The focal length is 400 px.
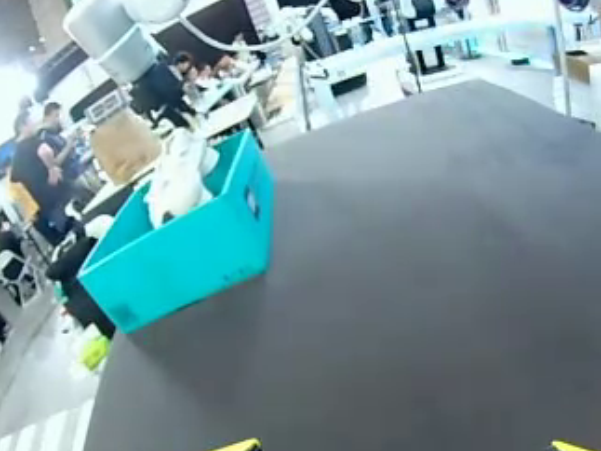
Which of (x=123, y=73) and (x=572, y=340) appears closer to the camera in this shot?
(x=572, y=340)

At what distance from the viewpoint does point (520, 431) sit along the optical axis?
24.3cm

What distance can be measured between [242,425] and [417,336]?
209mm

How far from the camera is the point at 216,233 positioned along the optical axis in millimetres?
563

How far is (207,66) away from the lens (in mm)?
5205

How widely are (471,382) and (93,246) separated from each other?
1.54 m

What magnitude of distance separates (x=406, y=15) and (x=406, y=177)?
2812 millimetres

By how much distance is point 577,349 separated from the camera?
27.5 centimetres

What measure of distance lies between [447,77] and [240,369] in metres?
3.13

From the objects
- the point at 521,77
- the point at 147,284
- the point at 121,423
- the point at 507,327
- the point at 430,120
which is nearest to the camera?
the point at 507,327

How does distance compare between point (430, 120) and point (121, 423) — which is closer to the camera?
point (121, 423)

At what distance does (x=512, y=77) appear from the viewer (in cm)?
344.2

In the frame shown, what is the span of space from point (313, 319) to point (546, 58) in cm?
432.2

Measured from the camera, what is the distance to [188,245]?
1.865ft

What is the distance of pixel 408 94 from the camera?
11.049 ft

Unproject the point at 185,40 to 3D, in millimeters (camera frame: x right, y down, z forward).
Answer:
(-1915, -2851, 5440)

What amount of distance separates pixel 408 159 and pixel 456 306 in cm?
41.3

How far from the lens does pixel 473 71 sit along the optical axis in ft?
13.14

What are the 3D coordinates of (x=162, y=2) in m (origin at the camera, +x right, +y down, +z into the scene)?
(-0.248, -0.367, 0.548)

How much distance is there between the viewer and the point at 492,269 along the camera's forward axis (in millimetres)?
406

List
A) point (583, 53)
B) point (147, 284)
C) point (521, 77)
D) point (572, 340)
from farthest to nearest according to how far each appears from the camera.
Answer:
point (521, 77) > point (583, 53) > point (147, 284) > point (572, 340)

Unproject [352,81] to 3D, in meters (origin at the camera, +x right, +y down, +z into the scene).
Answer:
(0.569, -1.860, 4.810)

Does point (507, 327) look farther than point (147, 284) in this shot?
No
